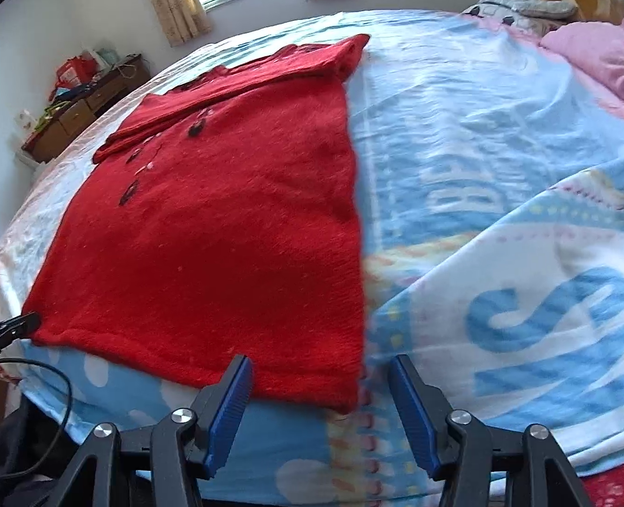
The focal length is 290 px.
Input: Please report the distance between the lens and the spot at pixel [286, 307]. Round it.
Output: Roughly 13 cm.
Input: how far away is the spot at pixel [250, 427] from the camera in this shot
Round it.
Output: Roughly 11 cm.
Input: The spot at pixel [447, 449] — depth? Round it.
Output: Roughly 6 cm.
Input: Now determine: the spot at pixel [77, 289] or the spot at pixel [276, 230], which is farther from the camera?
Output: The spot at pixel [77, 289].
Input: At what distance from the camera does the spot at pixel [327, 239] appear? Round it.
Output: Roughly 14 cm.
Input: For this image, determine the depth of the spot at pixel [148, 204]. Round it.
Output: Roughly 20 cm.
